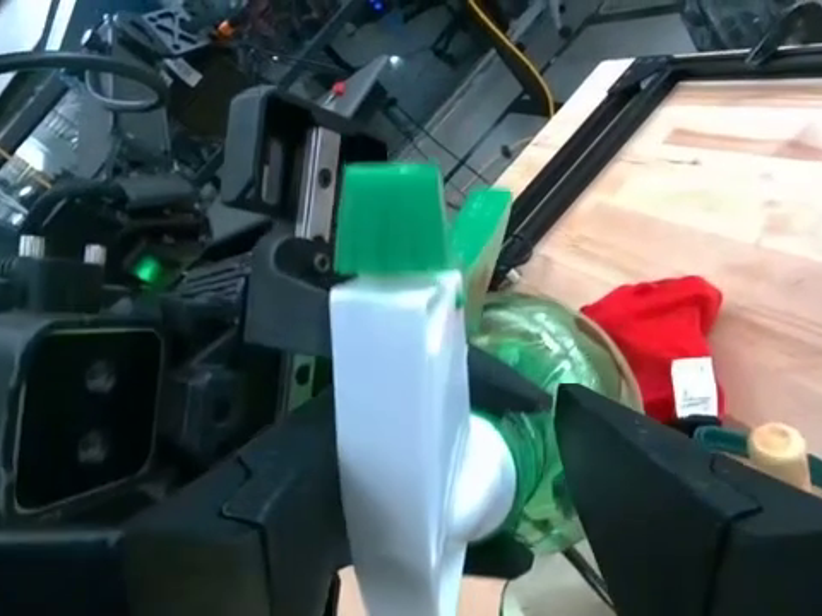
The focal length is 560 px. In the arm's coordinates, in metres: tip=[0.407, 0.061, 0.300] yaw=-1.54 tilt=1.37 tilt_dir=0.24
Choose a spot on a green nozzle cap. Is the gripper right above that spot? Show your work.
Green nozzle cap: pixel (391, 223)
Spot straight below the gripper: below the image
Offset right in the image ≈ 0.024 m
Offset up in the image ≈ -0.012 m (as if seen from straight overhead; perspective puts the point's pixel above the landing spot)
Image right, in the arm's axes = (cos(yaw), sin(yaw)) = (cos(-1.54), sin(-1.54)) = (0.031, -1.000)
Image up, in the arm's axes = (-sin(yaw), cos(yaw)) = (1.000, 0.031)
Move = offset right · image right + offset up · image up = 0.024 · (0.031, -1.000) + (-0.012) · (1.000, 0.031) = (-0.011, -0.024) m
Target = tip + move = (0.407, 0.061) + (-0.011, -0.024) = (0.396, 0.037) m
Length of the move = √((-0.011)² + (-0.024)²) = 0.026 m
Lined up (within 0.02 m)? 0.026 ≥ 0.02, so no
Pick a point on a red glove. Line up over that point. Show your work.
Red glove: pixel (653, 315)
Spot straight below the gripper: below the image
Offset right in the image ≈ -0.002 m
Offset up in the image ≈ 0.249 m
Image right, in the arm's axes = (cos(yaw), sin(yaw)) = (cos(-1.54), sin(-1.54)) = (0.031, -1.000)
Image up, in the arm's axes = (-sin(yaw), cos(yaw)) = (1.000, 0.031)
Move = offset right · image right + offset up · image up = -0.002 · (0.031, -1.000) + 0.249 · (1.000, 0.031) = (0.249, 0.010) m
Target = tip + move = (0.407, 0.061) + (0.249, 0.010) = (0.656, 0.071) m
Length of the move = √(0.249² + 0.010²) = 0.249 m
Lined up already (within 0.02 m)? 0.249 ≥ 0.02, so no
